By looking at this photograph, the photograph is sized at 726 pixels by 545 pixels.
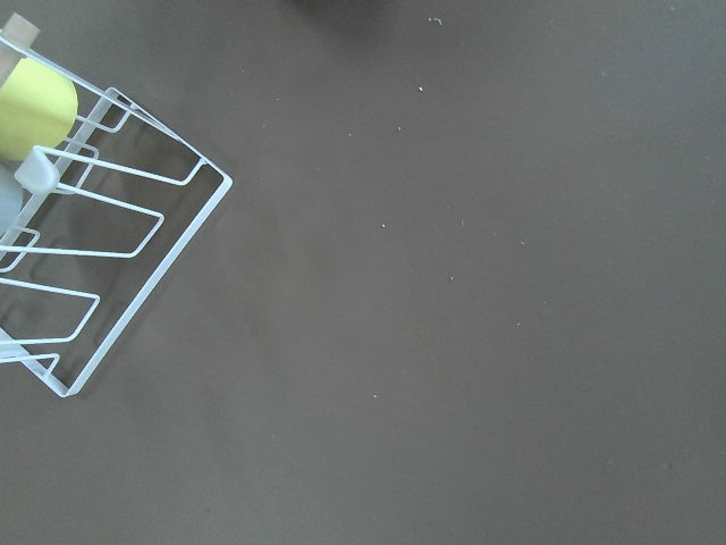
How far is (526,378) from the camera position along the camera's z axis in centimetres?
39.0

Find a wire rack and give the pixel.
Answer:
(78, 274)

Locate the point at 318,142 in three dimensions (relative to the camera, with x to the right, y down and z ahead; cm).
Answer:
(-3.6, -10.5, 41.8)

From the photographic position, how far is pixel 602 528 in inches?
14.94

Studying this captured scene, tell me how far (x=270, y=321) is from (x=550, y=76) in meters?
0.284

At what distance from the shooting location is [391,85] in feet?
1.349

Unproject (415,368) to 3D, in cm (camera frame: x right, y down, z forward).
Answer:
(4.0, 7.1, 40.1)

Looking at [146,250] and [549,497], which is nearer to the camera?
[549,497]

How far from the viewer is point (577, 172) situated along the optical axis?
0.390 m

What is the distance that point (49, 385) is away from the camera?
0.431m

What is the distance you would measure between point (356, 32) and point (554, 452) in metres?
0.354

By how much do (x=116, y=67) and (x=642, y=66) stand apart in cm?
41.8

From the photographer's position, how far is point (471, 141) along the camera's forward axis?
1.317ft

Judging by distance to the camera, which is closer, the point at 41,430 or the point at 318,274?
the point at 318,274

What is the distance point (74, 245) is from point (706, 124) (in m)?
0.502

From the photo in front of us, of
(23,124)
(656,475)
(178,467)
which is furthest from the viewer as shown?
(178,467)

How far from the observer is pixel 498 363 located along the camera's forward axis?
39.3 cm

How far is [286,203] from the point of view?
0.420 m
